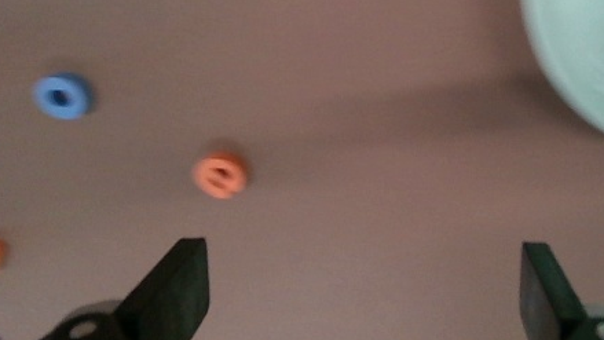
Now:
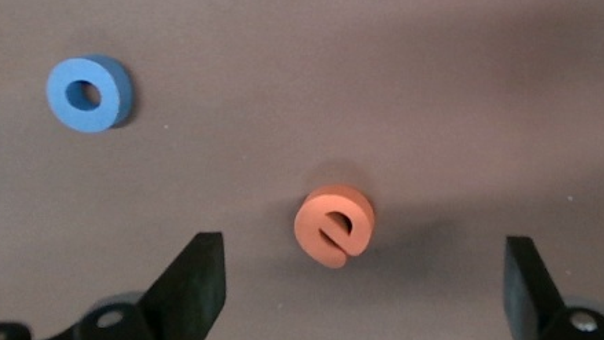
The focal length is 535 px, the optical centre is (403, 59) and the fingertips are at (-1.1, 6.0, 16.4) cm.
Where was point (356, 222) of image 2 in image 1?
[233, 173]
